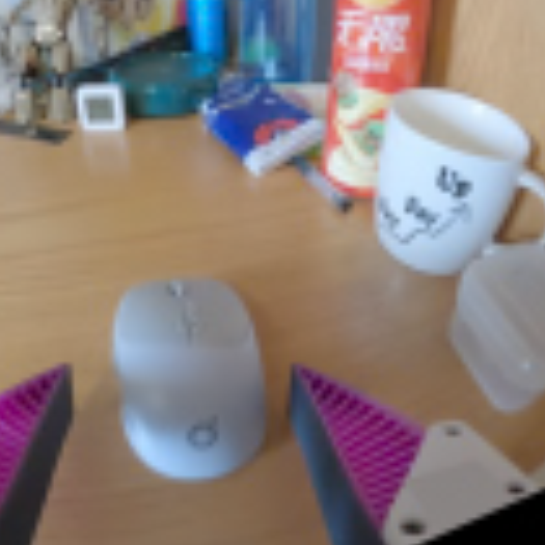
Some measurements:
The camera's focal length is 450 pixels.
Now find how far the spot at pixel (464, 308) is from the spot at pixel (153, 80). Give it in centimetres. 35.3 centimetres
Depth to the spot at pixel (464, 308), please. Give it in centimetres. 22.4 centimetres
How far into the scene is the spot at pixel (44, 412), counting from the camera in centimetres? 11.6 centimetres
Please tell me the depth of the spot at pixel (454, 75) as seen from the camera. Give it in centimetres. 29.8 centimetres
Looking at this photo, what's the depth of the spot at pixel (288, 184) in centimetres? 34.9 centimetres
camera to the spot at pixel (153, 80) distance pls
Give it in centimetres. 40.7 centimetres
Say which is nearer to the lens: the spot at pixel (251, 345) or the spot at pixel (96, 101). The spot at pixel (251, 345)
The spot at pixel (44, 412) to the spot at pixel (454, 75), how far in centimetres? 32.9 centimetres
